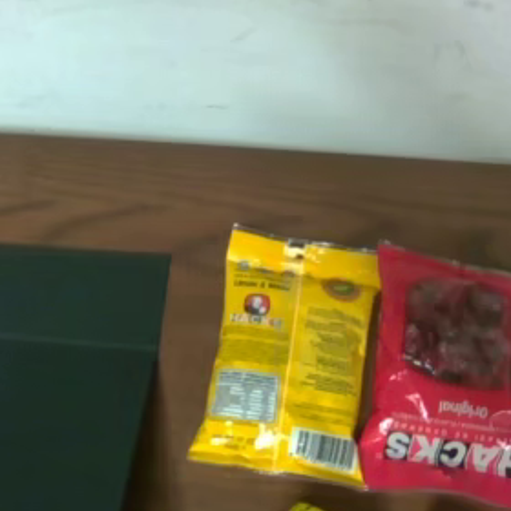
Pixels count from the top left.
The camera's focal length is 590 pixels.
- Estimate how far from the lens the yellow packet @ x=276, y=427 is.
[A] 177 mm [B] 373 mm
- B
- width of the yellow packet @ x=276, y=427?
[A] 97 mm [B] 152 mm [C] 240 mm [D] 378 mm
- A
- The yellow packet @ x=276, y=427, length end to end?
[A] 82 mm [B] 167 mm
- B
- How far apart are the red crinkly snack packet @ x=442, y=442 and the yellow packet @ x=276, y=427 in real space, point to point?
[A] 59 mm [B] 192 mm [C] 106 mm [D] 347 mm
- C
